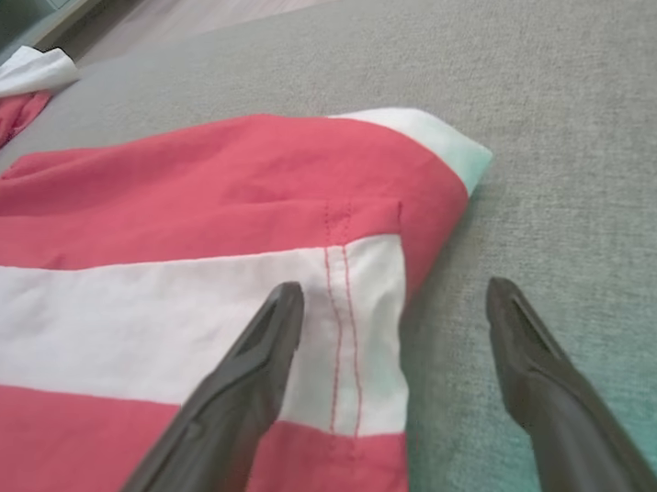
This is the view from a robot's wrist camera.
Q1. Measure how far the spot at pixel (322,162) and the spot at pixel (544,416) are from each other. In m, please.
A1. Approximately 0.094 m

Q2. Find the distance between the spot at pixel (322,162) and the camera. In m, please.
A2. Approximately 0.138 m

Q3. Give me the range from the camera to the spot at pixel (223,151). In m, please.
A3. Approximately 0.165 m

